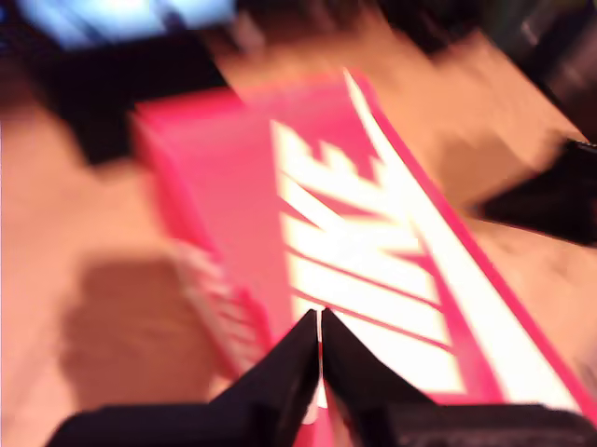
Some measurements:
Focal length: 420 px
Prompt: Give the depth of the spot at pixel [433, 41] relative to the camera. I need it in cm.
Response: 62 cm

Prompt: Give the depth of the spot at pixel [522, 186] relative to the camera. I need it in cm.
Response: 33 cm

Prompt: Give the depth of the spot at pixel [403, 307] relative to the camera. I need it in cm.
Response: 31 cm

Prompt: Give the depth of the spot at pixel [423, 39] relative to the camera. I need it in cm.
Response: 62 cm

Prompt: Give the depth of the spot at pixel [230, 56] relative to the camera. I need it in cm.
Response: 52 cm

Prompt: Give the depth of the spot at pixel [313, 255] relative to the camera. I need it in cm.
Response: 31 cm

